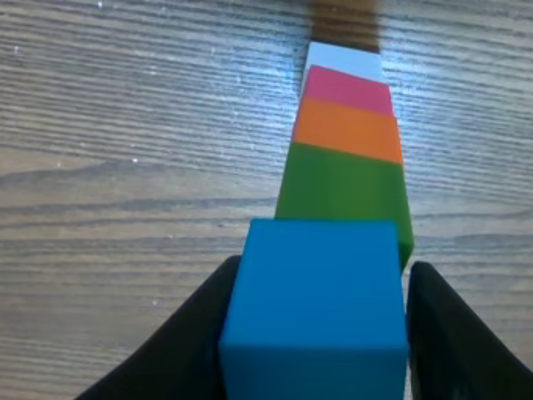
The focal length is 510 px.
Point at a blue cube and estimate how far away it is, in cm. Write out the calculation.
Location: (314, 330)
Edge pixels: (228, 310), (402, 310)
Apparent size = 402 - 228 = 174 px
Actual size ≈ 2.5 cm
Distance from the camera = focal length · actual size / apparent size = 510 · 2.5 / 174 = 7.3 cm
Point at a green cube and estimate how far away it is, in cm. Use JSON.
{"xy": [338, 185], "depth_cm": 10.8}
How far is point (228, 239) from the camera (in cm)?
22.7
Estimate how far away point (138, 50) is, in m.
0.19
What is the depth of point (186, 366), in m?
0.06
